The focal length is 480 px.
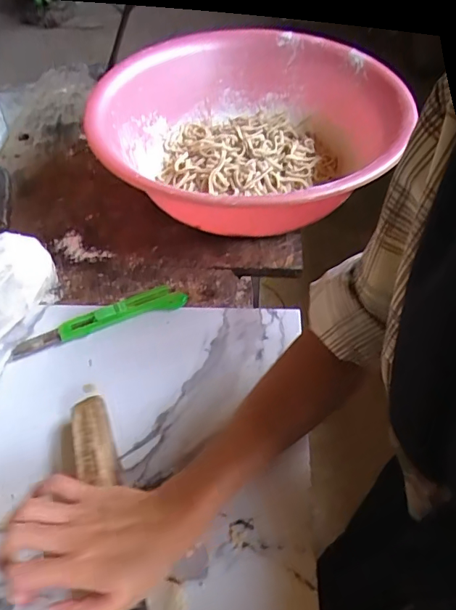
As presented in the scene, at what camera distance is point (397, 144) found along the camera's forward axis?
1.814 feet

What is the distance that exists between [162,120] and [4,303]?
0.393m

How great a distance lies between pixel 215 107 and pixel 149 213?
0.880 ft

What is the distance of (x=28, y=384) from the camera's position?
1.594 feet

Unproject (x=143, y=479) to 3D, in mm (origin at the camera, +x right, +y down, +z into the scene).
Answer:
(-76, 156, 428)

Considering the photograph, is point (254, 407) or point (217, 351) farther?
point (217, 351)

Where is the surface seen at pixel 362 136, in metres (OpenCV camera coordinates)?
(0.199, -0.249, 0.711)

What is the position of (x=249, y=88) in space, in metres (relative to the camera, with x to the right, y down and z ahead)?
(0.036, -0.353, 0.782)

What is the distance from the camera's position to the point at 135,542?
0.343 meters

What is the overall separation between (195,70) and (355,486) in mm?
895

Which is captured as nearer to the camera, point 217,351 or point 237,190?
point 217,351

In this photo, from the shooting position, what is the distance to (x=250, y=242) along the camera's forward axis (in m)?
0.617

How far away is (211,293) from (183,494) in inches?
10.34

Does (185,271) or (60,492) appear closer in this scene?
(60,492)

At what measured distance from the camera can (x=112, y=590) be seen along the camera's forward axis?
0.326 metres

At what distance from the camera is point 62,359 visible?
0.505 m

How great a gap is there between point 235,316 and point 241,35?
0.479 meters

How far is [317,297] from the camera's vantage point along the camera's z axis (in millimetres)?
404

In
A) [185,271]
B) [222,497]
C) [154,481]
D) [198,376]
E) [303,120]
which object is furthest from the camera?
[303,120]

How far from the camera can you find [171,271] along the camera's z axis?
597mm

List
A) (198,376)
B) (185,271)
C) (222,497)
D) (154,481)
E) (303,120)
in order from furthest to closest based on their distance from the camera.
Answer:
(303,120) > (185,271) > (198,376) > (154,481) > (222,497)

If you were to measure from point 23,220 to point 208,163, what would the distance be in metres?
0.265

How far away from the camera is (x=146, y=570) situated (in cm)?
33.7
